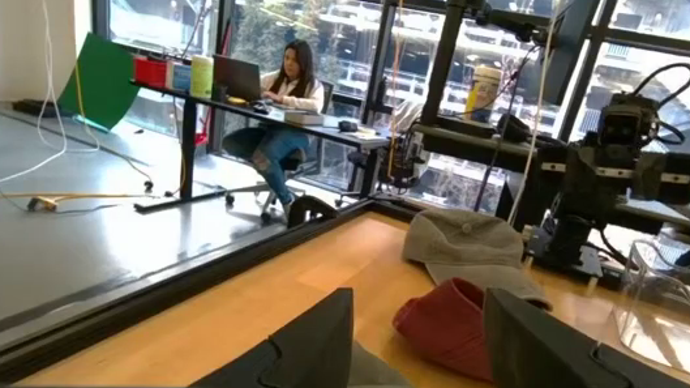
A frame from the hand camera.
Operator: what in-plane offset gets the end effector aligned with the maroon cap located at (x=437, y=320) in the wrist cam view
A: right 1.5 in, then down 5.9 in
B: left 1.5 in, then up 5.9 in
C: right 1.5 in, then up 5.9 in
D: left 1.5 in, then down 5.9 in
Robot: A
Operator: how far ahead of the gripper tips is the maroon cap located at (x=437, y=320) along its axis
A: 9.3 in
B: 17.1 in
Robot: A
